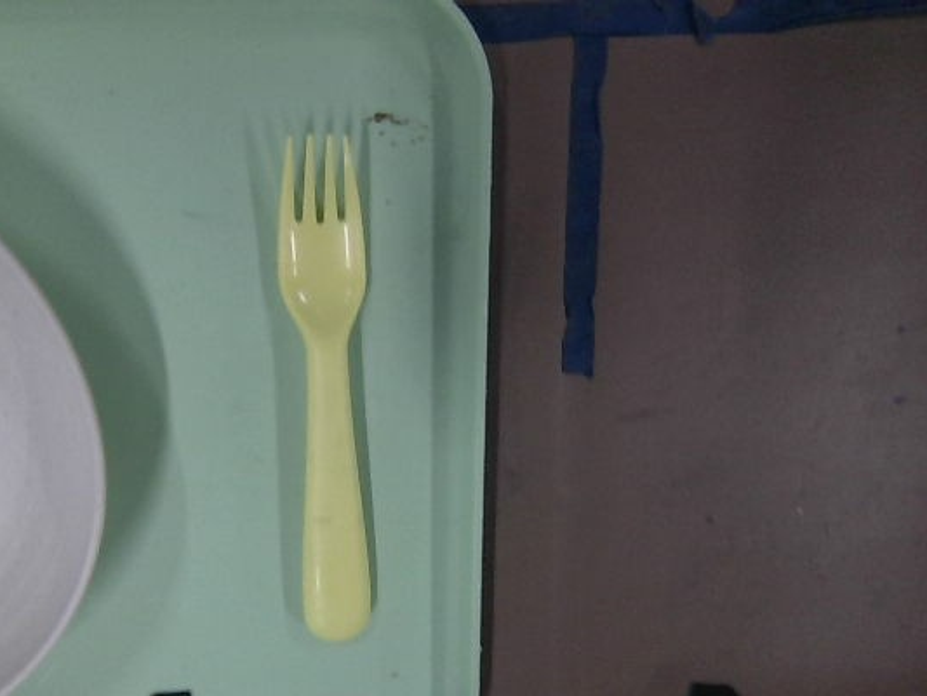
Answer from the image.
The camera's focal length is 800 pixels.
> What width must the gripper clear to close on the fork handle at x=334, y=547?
Somewhere near 0.7 inches.
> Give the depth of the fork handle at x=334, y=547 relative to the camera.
Close to 10.1 inches.
